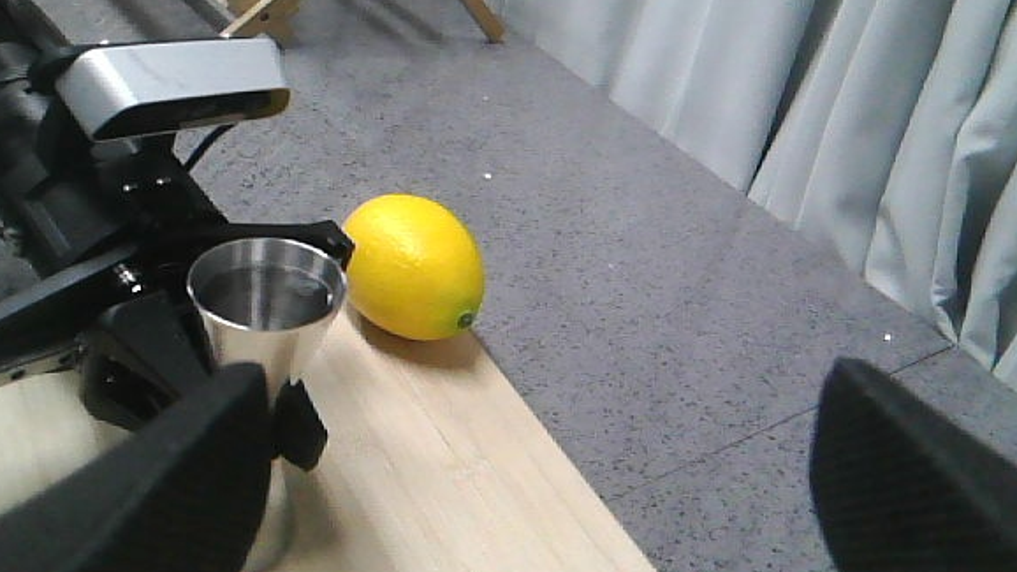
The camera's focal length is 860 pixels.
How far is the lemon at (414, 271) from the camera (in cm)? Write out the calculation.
Actual size ~ 7.2 cm
Edge pixels: (409, 194), (419, 340)
Size in pixels = sqrt((419 - 409)**2 + (340 - 194)**2) = 146 px
Depth = focal length * actual size / size in pixels = 860 * 7.2 / 146 = 42.4 cm
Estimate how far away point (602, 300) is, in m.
0.55
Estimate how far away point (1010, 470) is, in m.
0.09
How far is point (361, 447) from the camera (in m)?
0.37
